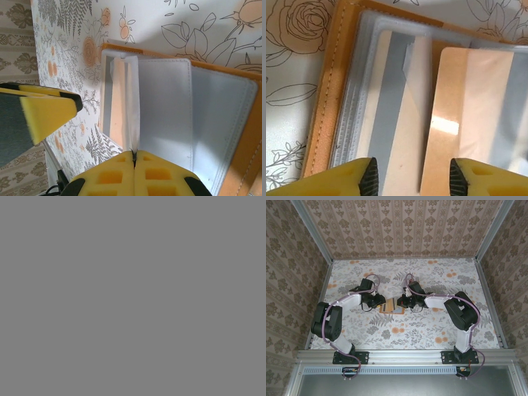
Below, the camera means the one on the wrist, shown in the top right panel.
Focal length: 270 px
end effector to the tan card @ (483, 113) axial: 4.1 centimetres
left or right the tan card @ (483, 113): right
